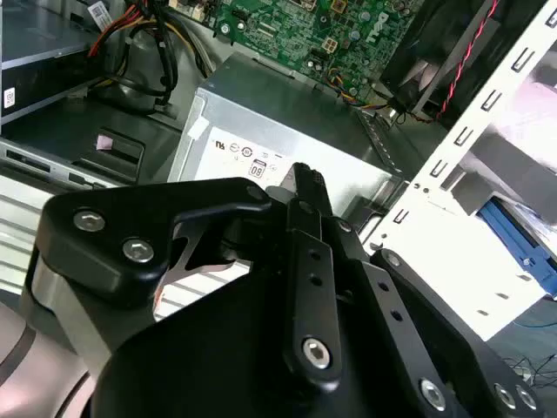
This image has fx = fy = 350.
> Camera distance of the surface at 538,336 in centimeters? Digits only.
173.8
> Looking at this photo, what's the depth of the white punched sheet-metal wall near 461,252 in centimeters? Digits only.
45.2
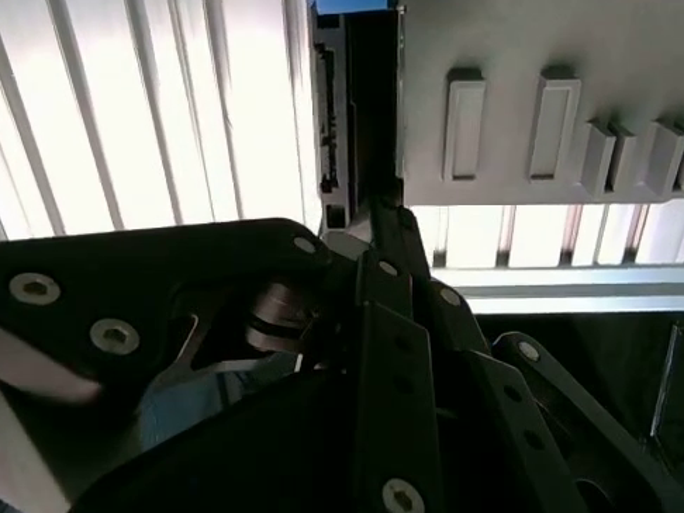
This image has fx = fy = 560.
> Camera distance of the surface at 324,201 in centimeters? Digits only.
16.3
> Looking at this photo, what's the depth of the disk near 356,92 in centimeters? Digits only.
14.7
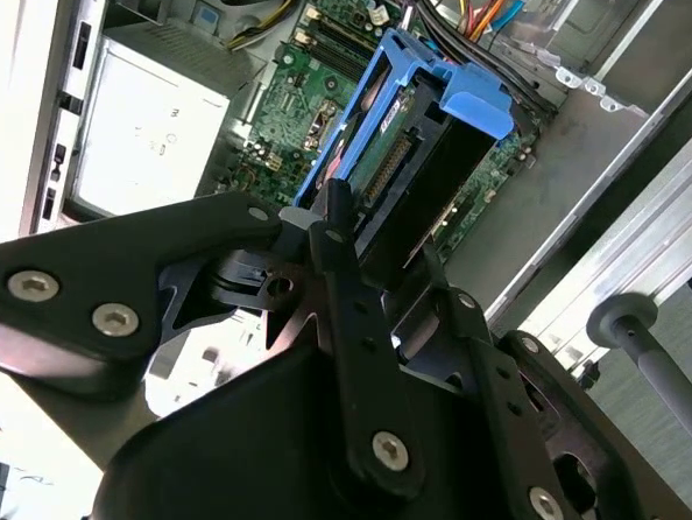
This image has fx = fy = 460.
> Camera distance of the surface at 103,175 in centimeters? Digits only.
30.9
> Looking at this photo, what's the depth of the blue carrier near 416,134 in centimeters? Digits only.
12.8
